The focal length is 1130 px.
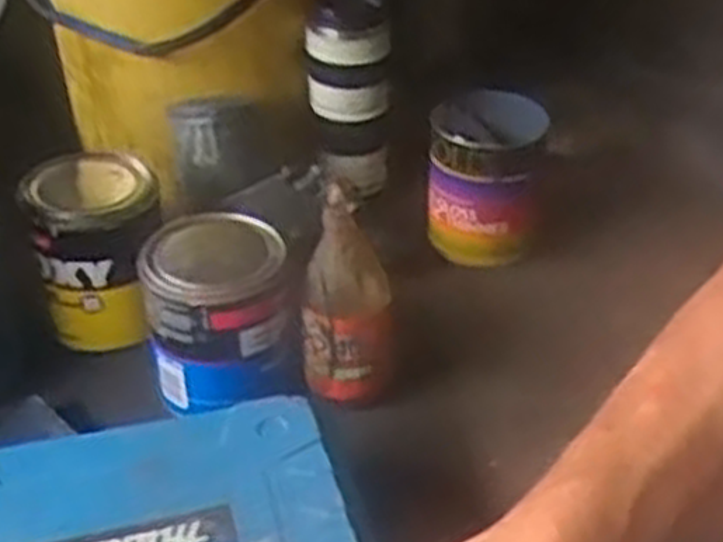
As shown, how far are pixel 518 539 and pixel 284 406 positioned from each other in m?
0.44

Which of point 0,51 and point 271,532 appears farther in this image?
point 0,51

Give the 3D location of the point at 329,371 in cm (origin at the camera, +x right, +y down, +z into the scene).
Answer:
(-2.3, 7.4, 83.9)

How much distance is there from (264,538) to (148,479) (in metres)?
0.09

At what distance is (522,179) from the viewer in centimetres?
97.8

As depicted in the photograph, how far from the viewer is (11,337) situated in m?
0.89

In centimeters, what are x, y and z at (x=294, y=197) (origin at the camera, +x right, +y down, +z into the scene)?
(-5.5, -6.1, 96.2)

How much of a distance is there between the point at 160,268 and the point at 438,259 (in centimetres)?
27.9

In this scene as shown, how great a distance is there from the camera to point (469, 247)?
1.00m

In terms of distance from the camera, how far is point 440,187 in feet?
3.25

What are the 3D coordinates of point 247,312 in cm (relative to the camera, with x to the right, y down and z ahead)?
(-7.9, 3.0, 81.4)

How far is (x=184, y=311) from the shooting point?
79.4cm

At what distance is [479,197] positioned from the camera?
97.3 cm

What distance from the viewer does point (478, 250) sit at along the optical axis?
1.00 metres

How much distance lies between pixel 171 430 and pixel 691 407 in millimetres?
455

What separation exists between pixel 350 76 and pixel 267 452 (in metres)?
0.40

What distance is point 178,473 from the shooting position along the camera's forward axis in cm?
71.4

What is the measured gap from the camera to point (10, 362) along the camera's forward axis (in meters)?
0.89
